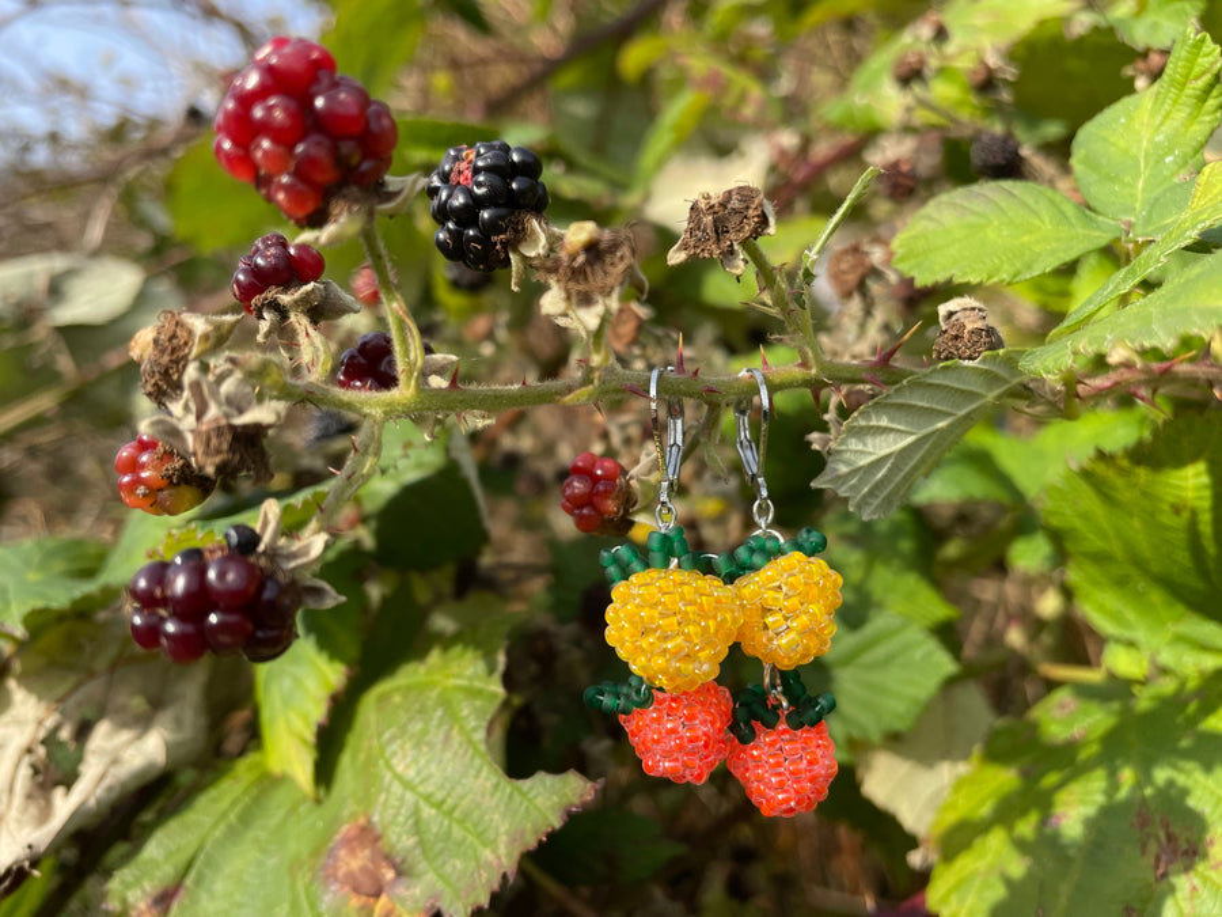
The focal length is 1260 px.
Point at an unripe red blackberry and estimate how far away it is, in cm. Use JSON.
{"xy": [302, 129], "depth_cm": 13.3}
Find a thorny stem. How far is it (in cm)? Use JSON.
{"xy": [566, 387], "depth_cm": 15.2}
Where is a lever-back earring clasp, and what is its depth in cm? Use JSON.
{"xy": [752, 451], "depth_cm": 16.7}
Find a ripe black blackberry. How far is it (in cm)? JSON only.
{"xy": [215, 602], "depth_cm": 13.7}
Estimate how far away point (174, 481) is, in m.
0.146
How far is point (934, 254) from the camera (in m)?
0.190
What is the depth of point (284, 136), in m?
0.132
